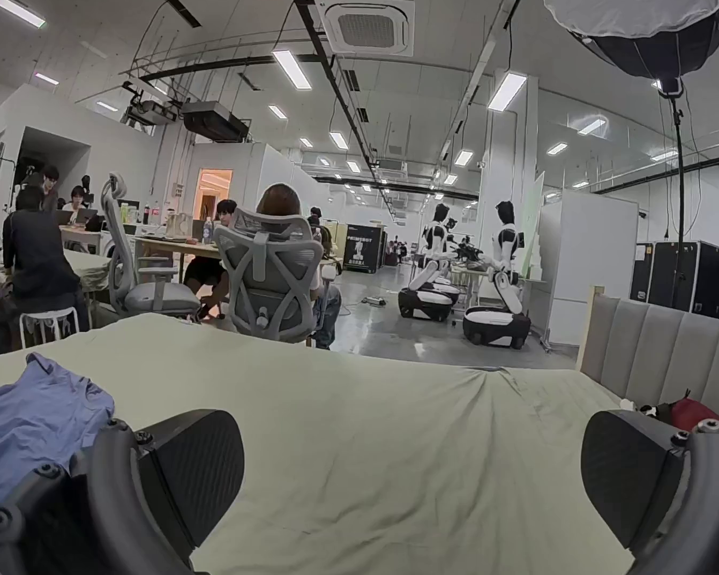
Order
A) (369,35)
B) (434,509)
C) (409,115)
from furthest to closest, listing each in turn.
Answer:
(409,115)
(369,35)
(434,509)

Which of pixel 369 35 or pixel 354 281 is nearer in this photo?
pixel 369 35

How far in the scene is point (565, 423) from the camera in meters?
0.665

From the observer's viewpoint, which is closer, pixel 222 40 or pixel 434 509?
pixel 434 509

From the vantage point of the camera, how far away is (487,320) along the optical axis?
2.858 metres

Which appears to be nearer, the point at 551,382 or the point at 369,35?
the point at 551,382

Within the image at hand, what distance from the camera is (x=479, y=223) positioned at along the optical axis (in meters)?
5.584

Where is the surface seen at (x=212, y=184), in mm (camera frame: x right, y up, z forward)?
(-3831, 2502, 6990)

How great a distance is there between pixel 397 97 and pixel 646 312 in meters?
7.371

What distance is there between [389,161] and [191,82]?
18.850ft

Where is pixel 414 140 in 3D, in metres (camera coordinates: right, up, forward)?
(1.445, 4.105, 7.727)

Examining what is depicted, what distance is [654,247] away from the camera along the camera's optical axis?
9.311 ft

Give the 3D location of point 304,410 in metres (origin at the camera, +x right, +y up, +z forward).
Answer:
(-0.147, -0.310, 0.738)

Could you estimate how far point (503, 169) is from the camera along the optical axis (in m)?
5.278

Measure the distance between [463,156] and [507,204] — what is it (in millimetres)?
4372

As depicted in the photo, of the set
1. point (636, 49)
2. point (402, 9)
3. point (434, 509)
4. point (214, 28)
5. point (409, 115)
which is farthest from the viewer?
point (409, 115)

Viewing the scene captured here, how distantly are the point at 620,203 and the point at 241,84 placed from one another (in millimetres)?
8327

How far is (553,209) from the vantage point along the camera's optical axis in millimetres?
2925

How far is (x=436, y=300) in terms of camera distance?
375.9cm

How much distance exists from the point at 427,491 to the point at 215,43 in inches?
304.94

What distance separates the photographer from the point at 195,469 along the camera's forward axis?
0.240ft

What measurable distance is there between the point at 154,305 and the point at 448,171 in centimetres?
747.8

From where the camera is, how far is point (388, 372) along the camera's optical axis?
1031 mm
